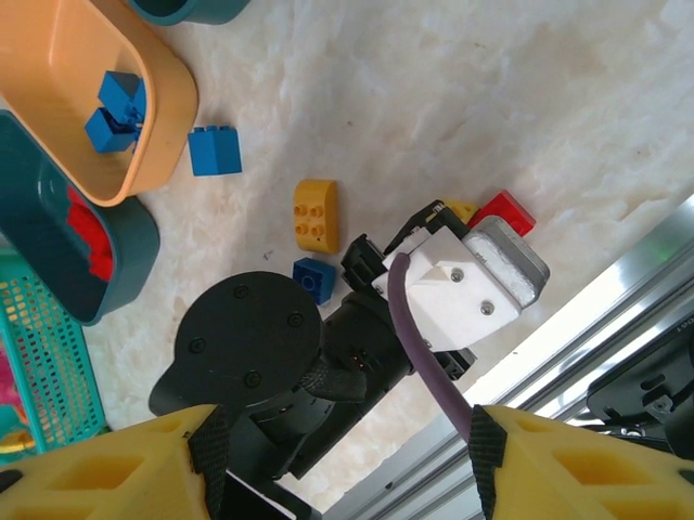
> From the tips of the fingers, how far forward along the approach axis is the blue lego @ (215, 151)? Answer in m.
About 0.308 meters.
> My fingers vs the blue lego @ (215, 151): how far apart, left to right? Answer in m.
Left 0.114 meters.
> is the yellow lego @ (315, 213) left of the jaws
Yep.
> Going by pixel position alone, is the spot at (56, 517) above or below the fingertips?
Below.
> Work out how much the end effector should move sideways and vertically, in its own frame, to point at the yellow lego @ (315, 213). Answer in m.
Left 0.026 meters; down 0.043 meters.
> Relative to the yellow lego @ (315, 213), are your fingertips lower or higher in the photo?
Lower.
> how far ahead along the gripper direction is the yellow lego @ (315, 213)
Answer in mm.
About 265 millimeters.
